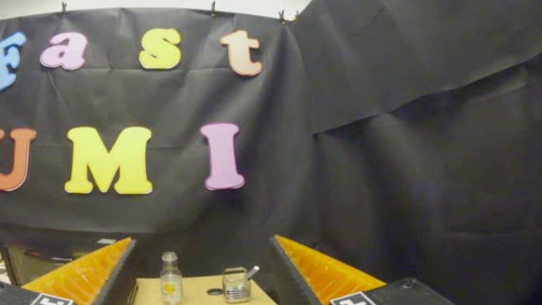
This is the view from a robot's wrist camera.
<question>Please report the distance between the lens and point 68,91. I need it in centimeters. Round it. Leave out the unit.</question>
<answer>80</answer>
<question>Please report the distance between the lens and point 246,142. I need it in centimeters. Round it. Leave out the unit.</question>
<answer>109</answer>
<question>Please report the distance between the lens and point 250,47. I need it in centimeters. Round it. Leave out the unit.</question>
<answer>120</answer>
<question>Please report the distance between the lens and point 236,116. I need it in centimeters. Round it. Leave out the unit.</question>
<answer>110</answer>
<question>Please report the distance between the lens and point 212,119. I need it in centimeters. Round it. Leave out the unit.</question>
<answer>106</answer>
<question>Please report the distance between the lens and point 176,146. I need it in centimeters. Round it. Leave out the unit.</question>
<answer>98</answer>
